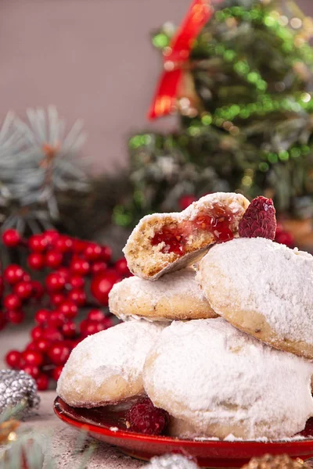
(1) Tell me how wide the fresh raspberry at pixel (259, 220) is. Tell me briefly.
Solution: Somewhere near 1.5 centimetres.
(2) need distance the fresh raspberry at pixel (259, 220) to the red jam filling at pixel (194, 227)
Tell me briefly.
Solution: 2.8 centimetres
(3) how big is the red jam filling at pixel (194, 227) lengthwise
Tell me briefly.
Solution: Looks like 3.7 centimetres.
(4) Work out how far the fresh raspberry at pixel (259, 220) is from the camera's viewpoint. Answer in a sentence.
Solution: That's 41.5 centimetres.
